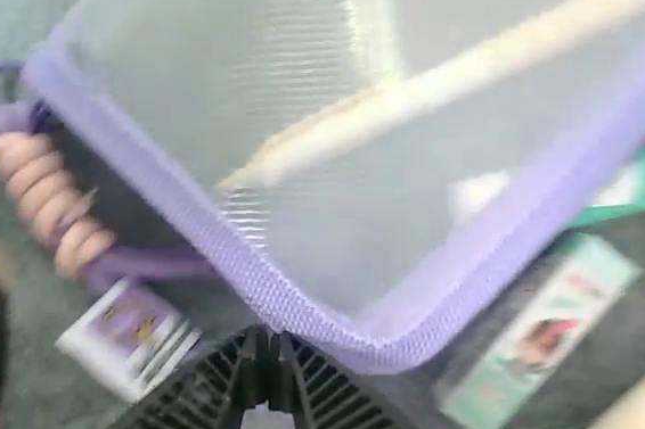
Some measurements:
Looking at this picture, how long is the pink zip charm?
(A) 0.048m
(B) 0.071m
Answer:
A
Can I get the width of the pink zip charm?
(A) 0.009m
(B) 0.020m
Answer:
B
what is distance between the pouch at (324, 123) and the pink zip charm at (45, 204)
(A) 0.088m
(B) 0.032m
(C) 0.147m
(D) 0.053m
Answer:
A
how far away is the pink zip charm from the camera in this shot
(A) 0.088m
(B) 0.157m
Answer:
B
